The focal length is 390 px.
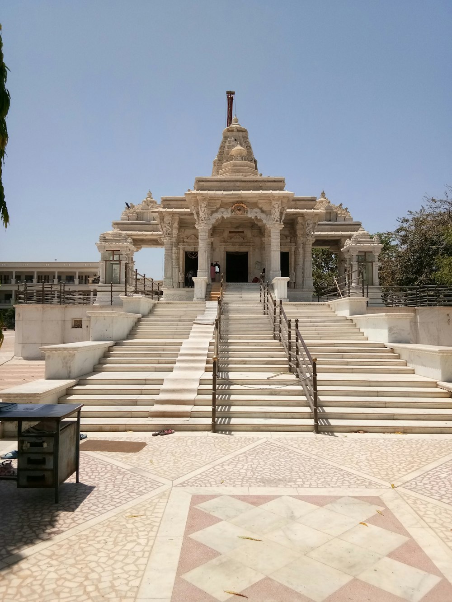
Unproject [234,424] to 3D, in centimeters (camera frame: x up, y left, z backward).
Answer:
(-222, -15, -698)

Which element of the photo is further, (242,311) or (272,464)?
(242,311)

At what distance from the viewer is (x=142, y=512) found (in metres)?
3.93

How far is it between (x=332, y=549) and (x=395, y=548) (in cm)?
54

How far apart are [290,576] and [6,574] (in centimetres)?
215

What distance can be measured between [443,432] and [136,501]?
5.55 metres

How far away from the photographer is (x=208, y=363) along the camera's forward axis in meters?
9.63

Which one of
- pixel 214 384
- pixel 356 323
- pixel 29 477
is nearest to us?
pixel 29 477

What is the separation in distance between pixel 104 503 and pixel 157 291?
2138 centimetres

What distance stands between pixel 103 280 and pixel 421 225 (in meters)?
21.2

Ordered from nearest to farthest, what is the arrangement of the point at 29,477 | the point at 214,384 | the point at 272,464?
1. the point at 29,477
2. the point at 272,464
3. the point at 214,384

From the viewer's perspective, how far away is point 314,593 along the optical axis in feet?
9.04

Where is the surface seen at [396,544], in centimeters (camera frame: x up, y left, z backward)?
(-211, -148, -336)

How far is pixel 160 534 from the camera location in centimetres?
349

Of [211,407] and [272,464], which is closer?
[272,464]

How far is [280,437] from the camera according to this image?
21.6ft

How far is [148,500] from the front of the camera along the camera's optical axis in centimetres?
421

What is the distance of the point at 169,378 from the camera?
873 cm

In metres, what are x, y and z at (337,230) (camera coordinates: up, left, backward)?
(4.88, -7.67, -26.70)

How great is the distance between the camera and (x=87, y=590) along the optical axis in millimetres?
2766

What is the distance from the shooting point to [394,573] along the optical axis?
9.77ft

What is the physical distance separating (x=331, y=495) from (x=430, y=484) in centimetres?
130

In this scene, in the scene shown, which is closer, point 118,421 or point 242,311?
point 118,421
